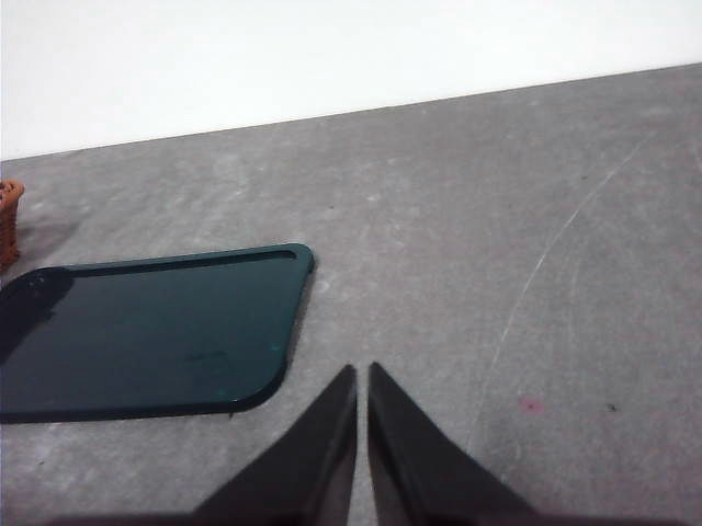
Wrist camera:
Along the viewing direction, how far away is the point at 618,286?
Options: 13.6 centimetres | 20.4 centimetres | 46.2 centimetres | 30.7 centimetres
30.7 centimetres

Estimate how far from the lens the point at 165,432 is.
Options: 27.0 centimetres | 12.7 centimetres
27.0 centimetres

what depth is the point at 171,298 at
Options: 11.1 centimetres | 20.3 centimetres | 6.0 centimetres | 37.4 centimetres
37.4 centimetres

Depth of the point at 427,53 from the viewer?
Options: 63.6 centimetres | 127.8 centimetres | 256.8 centimetres
63.6 centimetres

The point at 425,198 or the point at 79,316, which one's closer?
Options: the point at 79,316 | the point at 425,198
the point at 79,316

